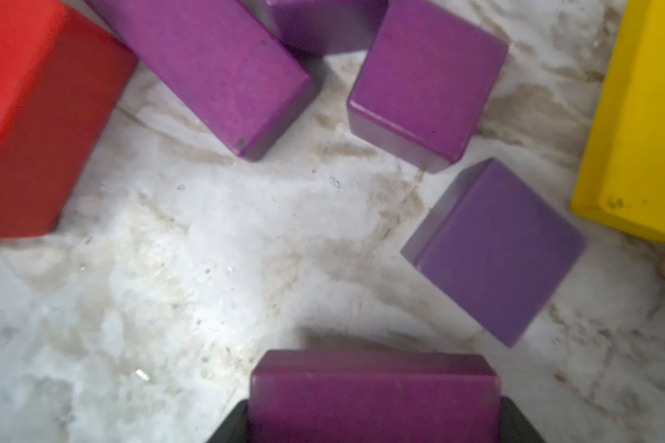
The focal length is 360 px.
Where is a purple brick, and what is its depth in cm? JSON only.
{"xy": [365, 425], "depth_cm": 8.4}
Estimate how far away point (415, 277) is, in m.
0.111
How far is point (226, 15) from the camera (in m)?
0.095
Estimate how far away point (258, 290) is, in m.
0.109
